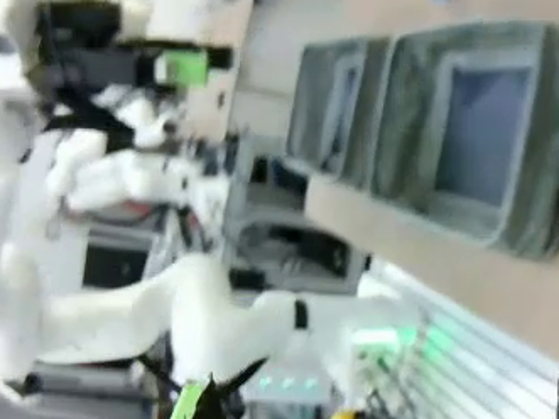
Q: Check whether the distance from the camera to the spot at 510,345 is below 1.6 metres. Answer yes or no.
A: yes
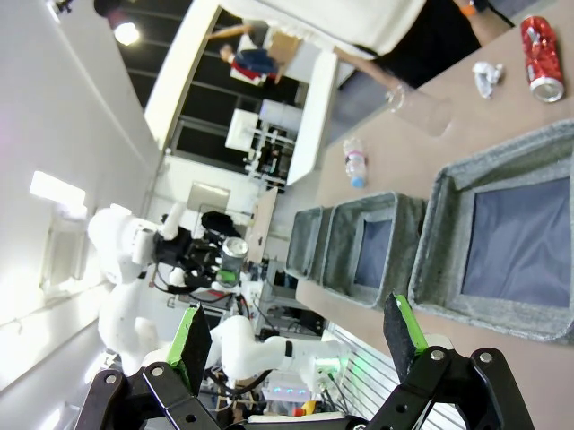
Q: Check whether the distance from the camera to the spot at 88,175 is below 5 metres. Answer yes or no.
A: yes
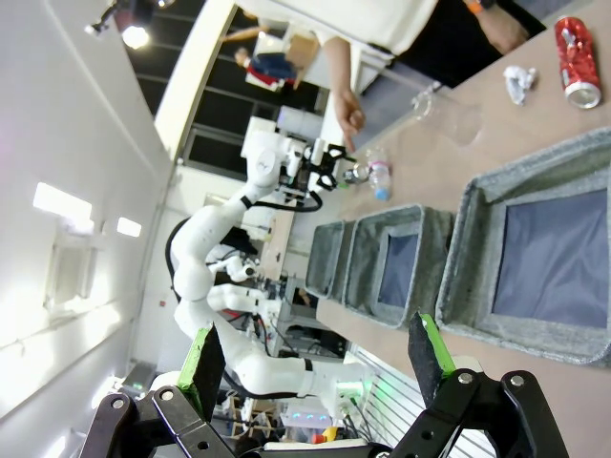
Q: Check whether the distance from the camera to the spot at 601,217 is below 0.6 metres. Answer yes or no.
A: yes
